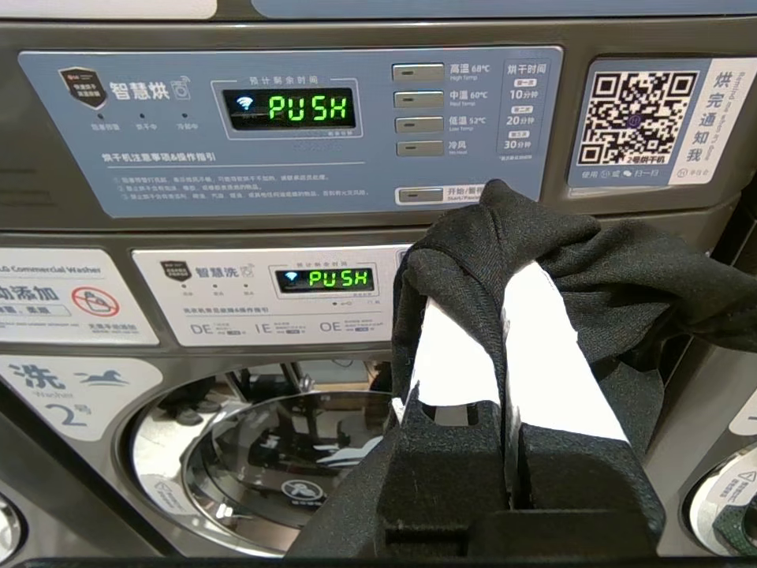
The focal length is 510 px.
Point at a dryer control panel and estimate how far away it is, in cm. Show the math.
Position in the image: (285, 126)
Edges: (61, 134), (549, 130)
Size in pixels = sqrt((549 - 61)**2 + (134 - 130)**2) = 488 px
True size ~ 27.4 cm
Distance from the camera = focal length * true size / size in pixels = 510 * 27.4 / 488 = 28.6 cm
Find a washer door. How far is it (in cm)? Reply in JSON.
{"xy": [285, 457], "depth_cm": 59.5}
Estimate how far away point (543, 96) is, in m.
0.286
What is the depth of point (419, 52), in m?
0.262
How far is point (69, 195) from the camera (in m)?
0.312
